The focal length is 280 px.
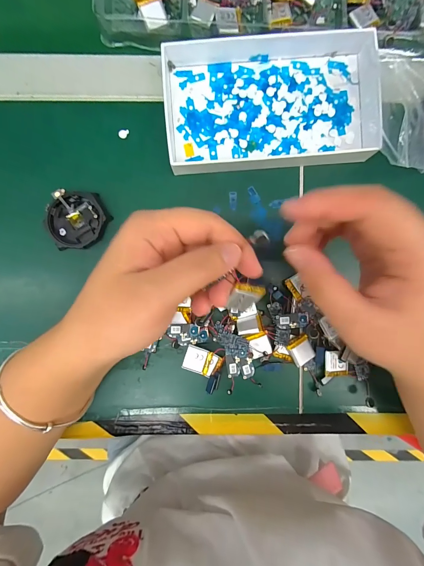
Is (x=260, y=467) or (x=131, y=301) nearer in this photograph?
(x=131, y=301)

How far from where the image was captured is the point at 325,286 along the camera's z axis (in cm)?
15.0

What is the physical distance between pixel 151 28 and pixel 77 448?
1.201 meters

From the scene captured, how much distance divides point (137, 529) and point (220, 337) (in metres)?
0.160

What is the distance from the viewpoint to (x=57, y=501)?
0.973m

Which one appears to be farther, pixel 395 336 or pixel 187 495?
pixel 187 495

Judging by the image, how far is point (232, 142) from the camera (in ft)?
0.826

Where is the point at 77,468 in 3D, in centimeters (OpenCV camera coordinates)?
(-48.4, 66.7, 101.3)

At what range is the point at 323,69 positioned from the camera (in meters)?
0.249

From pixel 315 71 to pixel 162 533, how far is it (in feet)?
1.319

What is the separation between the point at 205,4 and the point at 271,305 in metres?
0.274

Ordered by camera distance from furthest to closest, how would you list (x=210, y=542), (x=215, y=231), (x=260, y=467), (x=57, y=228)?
(x=260, y=467) → (x=57, y=228) → (x=210, y=542) → (x=215, y=231)

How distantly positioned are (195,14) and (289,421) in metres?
0.375

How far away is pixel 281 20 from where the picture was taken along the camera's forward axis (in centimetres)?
25.2

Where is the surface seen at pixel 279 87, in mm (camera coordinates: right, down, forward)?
(60, -173, 249)

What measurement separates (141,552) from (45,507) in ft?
3.575

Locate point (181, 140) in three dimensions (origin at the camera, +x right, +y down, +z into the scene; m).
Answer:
(-0.027, -0.128, 0.252)

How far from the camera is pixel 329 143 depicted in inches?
9.94

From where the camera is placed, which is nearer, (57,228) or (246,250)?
(246,250)

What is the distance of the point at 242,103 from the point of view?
249mm

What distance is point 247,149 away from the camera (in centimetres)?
25.3

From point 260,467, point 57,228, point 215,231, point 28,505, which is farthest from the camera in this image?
point 28,505

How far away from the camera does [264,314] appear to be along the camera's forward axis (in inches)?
9.96
